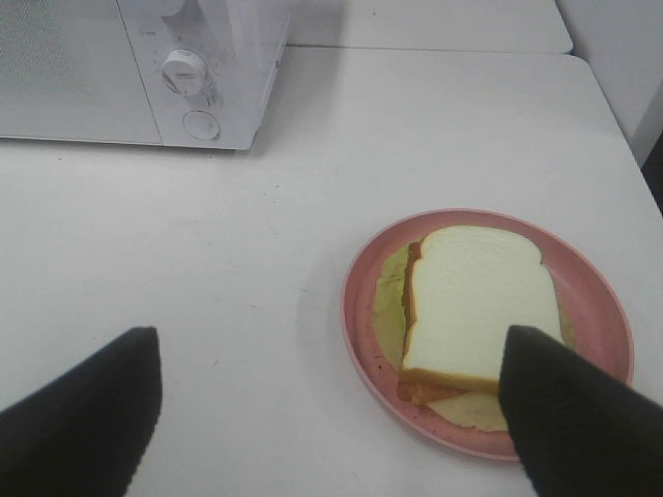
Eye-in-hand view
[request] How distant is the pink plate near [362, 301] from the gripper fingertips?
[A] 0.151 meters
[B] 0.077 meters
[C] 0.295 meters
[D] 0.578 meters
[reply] [C] 0.295 meters
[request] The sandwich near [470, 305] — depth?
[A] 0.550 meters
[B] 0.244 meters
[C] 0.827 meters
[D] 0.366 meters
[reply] [D] 0.366 meters
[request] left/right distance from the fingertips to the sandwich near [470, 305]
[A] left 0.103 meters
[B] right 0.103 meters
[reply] [B] right 0.103 meters
